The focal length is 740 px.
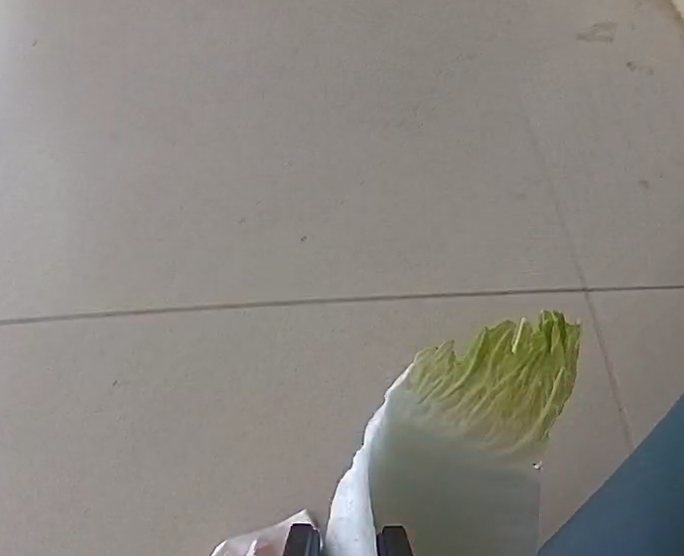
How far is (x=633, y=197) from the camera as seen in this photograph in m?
0.653

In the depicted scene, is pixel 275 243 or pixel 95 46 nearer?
pixel 275 243

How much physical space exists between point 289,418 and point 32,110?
40.8cm

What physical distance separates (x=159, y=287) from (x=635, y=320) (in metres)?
0.380

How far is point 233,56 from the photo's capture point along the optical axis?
2.373 feet

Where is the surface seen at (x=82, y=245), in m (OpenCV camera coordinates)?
(-0.209, -0.029, 0.574)

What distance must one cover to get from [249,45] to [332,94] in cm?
11.4

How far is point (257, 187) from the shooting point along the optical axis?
62.1 cm

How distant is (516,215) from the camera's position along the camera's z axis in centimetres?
62.5

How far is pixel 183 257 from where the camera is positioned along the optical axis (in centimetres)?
57.3

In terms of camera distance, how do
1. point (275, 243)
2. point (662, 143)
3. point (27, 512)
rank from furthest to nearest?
point (662, 143)
point (275, 243)
point (27, 512)

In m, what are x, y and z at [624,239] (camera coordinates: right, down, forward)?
(0.249, -0.038, 0.621)

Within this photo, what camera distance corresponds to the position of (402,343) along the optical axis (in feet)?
1.778

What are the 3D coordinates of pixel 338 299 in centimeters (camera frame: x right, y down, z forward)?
(-0.3, 1.6, 56.0)

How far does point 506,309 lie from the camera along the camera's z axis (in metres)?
0.568

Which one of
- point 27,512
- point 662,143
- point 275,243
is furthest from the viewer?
point 662,143

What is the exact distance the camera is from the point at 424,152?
66.0 centimetres

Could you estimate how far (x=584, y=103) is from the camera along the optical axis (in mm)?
726

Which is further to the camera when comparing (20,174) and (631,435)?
(20,174)

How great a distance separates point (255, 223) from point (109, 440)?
213 mm

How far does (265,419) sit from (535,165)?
1.145 feet

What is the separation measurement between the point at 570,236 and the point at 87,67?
49.6 centimetres

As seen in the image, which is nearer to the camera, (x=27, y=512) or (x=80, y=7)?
(x=27, y=512)
